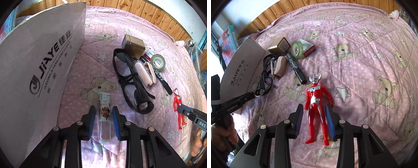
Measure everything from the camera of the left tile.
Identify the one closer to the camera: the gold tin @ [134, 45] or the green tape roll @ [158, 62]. the gold tin
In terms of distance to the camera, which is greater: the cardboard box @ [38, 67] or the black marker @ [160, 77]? the black marker
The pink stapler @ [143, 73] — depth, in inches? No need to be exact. 6in
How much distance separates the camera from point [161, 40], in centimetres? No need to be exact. 33cm
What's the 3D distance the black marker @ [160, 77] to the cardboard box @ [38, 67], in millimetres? 242mm
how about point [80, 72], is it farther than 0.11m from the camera yes
